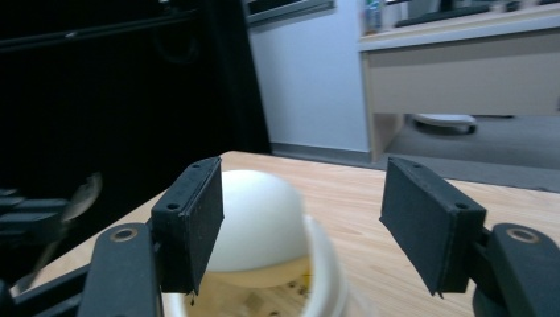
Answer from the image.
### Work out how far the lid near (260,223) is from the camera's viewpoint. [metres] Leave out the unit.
0.18

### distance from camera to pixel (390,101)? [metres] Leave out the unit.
1.52

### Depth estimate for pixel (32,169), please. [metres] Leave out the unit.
1.17

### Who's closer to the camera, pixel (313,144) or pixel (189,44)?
pixel (189,44)

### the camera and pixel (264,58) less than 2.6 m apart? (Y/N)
Y

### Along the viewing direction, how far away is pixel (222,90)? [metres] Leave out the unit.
1.76

